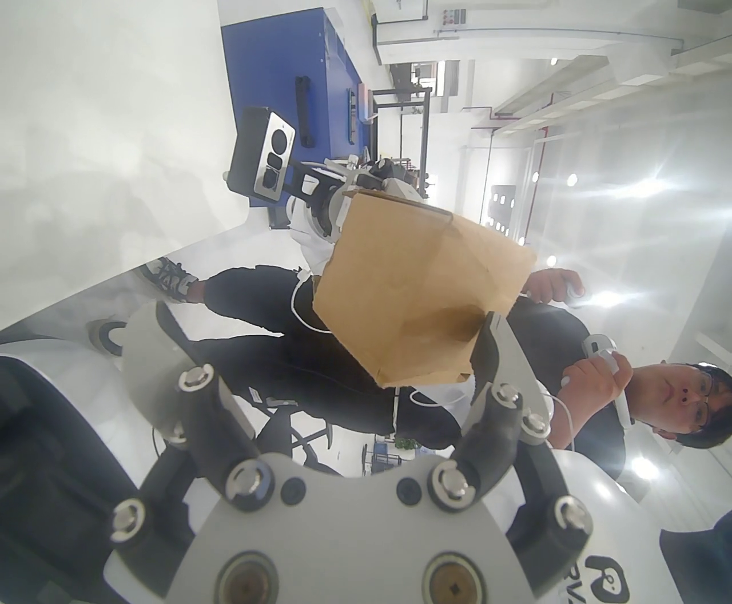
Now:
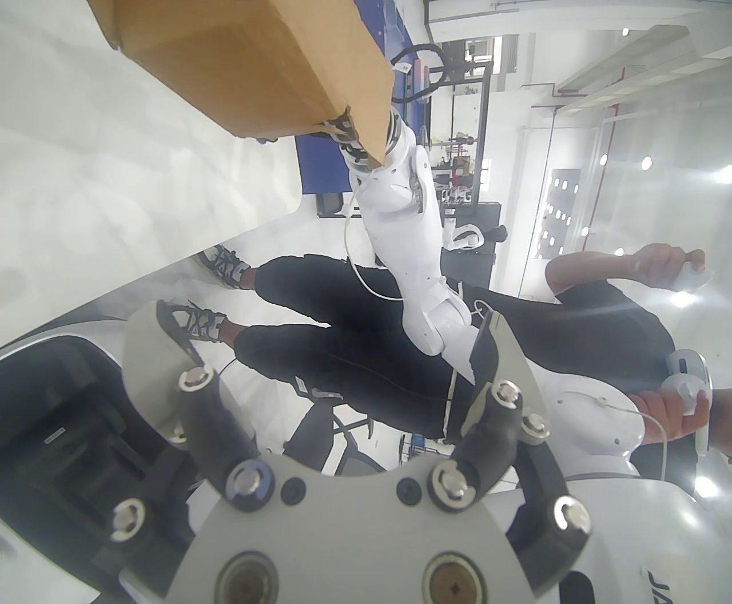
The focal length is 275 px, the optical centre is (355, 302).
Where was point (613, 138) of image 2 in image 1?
[544, 157]
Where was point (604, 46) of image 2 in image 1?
[535, 73]
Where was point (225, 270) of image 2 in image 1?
[170, 284]
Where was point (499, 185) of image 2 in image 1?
[445, 200]
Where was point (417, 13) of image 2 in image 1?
[365, 35]
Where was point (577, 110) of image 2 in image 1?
[511, 132]
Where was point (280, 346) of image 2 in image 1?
[232, 359]
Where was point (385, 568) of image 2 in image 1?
on the gripper
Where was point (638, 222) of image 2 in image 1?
[566, 232]
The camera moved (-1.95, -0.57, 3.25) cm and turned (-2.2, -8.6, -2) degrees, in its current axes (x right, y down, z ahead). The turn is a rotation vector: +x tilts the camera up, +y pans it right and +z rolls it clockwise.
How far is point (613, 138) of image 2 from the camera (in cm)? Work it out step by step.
Same point in image 1: (544, 157)
Lens distortion: too large to triangulate
Depth by eye ≈ 515.2 cm
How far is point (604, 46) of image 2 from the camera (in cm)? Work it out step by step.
Same point in image 1: (535, 73)
Lens distortion: too large to triangulate
Depth by eye ≈ 444.2 cm
